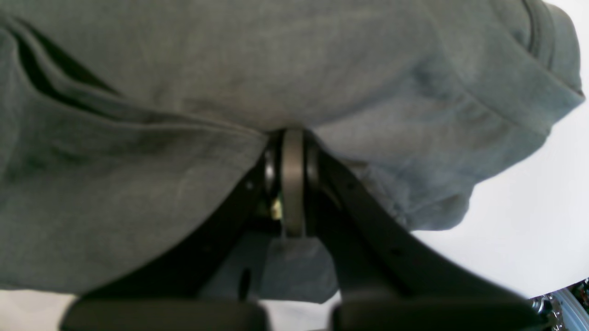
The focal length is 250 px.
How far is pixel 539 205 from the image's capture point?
0.759ft

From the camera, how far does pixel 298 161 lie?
0.094 meters

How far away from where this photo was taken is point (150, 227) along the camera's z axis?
11.8cm

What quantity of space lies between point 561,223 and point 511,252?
0.189ft

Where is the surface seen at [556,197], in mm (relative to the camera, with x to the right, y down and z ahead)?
(243, 29, 230)

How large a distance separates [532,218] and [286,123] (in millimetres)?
276

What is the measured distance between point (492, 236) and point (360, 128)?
0.707ft

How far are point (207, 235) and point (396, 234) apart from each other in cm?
4.7

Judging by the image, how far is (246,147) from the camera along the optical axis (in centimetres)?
11.4

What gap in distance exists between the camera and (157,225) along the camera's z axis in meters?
0.118

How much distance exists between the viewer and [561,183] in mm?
219

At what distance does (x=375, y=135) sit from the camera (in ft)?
0.401

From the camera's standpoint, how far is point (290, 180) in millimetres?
93

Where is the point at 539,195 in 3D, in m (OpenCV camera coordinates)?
(0.217, 0.026, 0.221)

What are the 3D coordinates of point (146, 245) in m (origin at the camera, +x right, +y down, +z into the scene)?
(-0.071, 0.038, 0.120)

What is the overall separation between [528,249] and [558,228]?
0.117ft

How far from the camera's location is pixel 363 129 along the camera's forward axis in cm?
12.1

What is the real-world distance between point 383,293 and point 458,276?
0.016 metres
